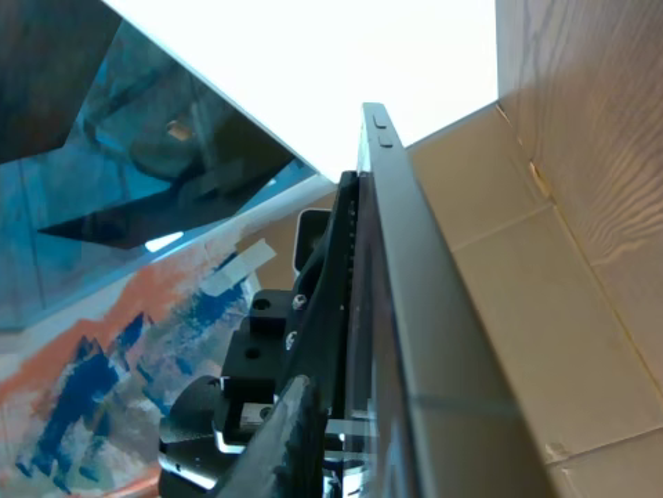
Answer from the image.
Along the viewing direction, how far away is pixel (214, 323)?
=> 91.4 centimeters.
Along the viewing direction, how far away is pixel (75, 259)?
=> 90.0 centimeters.
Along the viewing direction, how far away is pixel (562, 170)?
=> 61.5 centimeters.
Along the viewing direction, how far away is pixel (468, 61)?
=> 65.1 centimeters.
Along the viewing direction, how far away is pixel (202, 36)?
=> 48.4 centimeters.
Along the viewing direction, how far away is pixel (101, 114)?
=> 56.7 centimeters.
